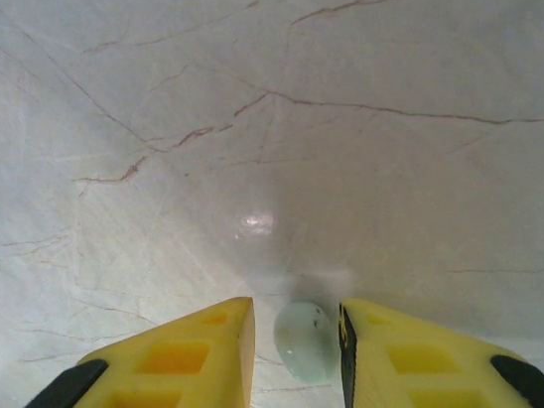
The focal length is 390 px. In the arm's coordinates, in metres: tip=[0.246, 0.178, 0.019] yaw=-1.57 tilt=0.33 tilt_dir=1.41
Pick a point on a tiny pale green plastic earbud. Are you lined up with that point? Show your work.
Tiny pale green plastic earbud: at (305, 342)
Spot straight below the gripper: (307, 292)
Gap right in the picture: about 0.002 m
Gap up in the picture: about -0.009 m
Picture right, in the arm's axes = (cos(yaw), sin(yaw)) = (cos(-1.57), sin(-1.57)) = (0.001, -1.000)
Picture up, in the arm's axes = (-sin(yaw), cos(yaw)) = (1.000, 0.001)
Move = gap right * picture right + gap up * picture up = 0.002 * (0.001, -1.000) + (-0.009) * (1.000, 0.001) = (-0.009, -0.002) m
Goal = tip + move = (0.246, 0.178) + (-0.009, -0.002) = (0.237, 0.176) m
Length of the move = sqrt((-0.009)^2 + (-0.002)^2) = 0.009 m
Lined up (within 0.02 m)? 0.009 < 0.02, so yes
